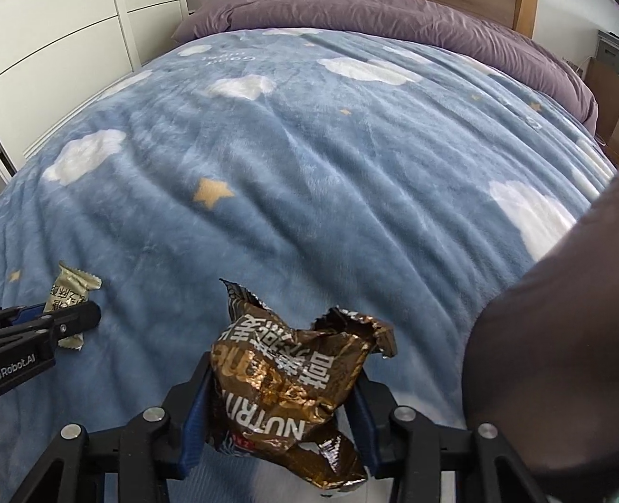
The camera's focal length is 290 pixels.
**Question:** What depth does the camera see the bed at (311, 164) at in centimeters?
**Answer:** Roughly 24.0 centimeters.

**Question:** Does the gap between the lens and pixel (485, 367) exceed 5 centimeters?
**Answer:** Yep.

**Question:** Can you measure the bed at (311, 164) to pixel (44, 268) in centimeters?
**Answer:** Roughly 25.6 centimeters.

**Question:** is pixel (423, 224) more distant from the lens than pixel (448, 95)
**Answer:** Nope.

